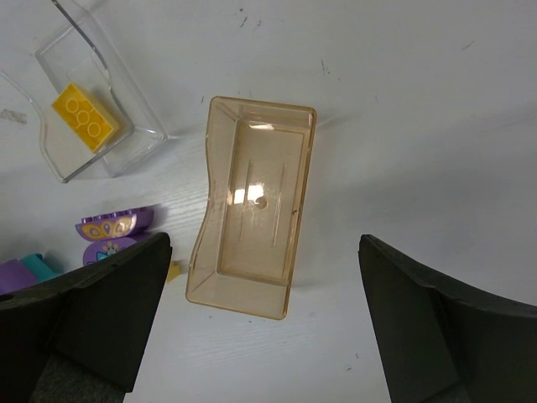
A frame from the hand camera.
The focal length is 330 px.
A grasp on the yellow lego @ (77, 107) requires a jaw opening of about 0.035 metres.
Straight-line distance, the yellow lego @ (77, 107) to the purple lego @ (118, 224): 0.116 metres.
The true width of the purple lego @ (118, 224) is 0.023 metres.
